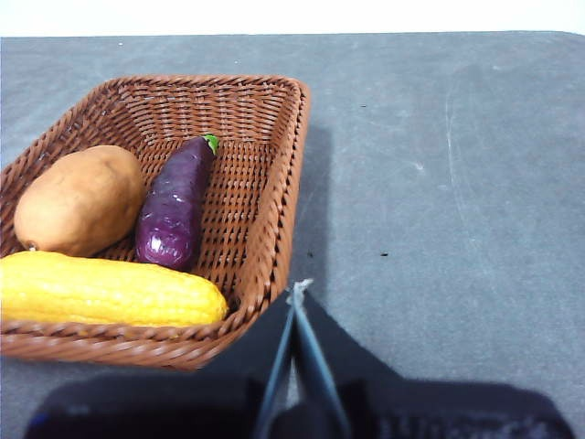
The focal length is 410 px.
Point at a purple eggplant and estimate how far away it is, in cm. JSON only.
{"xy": [175, 204], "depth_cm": 25.1}
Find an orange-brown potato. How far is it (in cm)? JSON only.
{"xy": [80, 200], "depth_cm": 23.8}
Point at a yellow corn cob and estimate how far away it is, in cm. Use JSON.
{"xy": [105, 291], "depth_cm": 20.5}
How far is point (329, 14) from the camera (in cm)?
66.1
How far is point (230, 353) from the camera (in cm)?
8.8
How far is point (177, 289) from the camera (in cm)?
21.1
